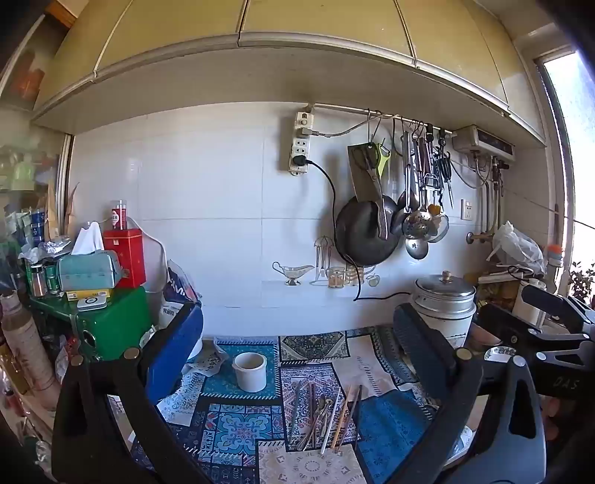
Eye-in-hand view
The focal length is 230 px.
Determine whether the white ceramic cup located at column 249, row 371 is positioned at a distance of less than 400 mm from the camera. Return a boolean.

false

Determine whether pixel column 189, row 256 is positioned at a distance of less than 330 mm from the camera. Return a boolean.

false

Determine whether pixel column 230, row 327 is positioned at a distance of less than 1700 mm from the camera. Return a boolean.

true

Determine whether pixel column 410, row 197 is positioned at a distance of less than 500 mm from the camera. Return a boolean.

false

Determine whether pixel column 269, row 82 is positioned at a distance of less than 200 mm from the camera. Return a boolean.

false

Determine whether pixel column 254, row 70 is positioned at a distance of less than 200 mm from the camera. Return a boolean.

false

